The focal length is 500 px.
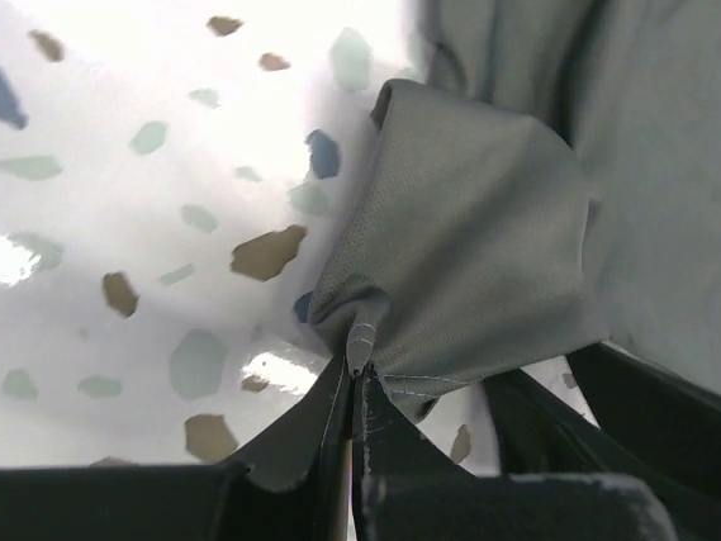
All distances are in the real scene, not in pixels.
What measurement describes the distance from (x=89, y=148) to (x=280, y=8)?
2.69 inches

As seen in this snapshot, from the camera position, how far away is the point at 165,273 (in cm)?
15.2

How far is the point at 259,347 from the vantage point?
0.553 feet

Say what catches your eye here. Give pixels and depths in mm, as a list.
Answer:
- cloth (475, 245): 180 mm

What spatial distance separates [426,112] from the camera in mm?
167

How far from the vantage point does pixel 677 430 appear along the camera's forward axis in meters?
0.183

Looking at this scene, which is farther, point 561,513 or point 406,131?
point 406,131

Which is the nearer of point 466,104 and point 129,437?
point 129,437

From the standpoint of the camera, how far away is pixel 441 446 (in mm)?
212

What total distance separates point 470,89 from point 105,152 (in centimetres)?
12.4

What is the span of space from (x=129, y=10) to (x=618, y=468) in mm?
188

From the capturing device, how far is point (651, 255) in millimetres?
245

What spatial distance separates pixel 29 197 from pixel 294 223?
7.3cm

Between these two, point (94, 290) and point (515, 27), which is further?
point (515, 27)

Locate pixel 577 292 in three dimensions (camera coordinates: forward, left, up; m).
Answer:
(0.205, -0.092, -0.009)

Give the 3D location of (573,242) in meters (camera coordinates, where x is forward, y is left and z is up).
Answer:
(0.200, -0.088, 0.011)

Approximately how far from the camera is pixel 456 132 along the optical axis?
0.176m

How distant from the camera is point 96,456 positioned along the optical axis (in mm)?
154
